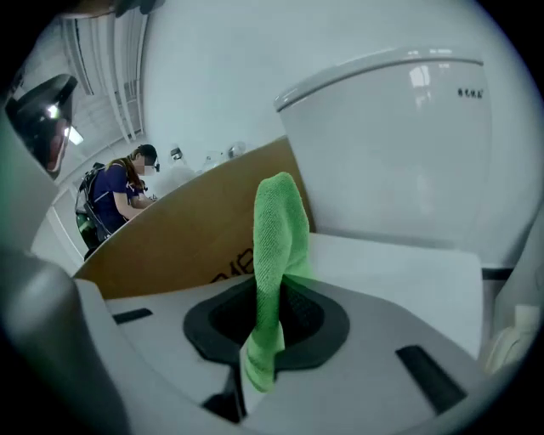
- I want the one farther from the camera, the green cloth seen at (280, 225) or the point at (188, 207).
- The point at (188, 207).
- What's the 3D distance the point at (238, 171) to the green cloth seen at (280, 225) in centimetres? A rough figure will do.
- 21 cm
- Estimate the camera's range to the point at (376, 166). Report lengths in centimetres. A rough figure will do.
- Close to 16 cm.
